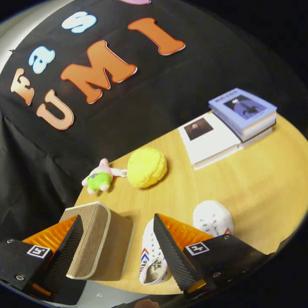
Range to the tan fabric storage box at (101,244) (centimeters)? ~24.2 cm
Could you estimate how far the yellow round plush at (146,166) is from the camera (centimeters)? ~45.4 cm
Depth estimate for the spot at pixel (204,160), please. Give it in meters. ~0.432 m
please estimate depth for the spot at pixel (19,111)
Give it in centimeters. ~67.0 cm
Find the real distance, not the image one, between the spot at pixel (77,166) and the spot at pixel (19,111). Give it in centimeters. ~75.1 cm
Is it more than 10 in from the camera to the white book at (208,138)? yes
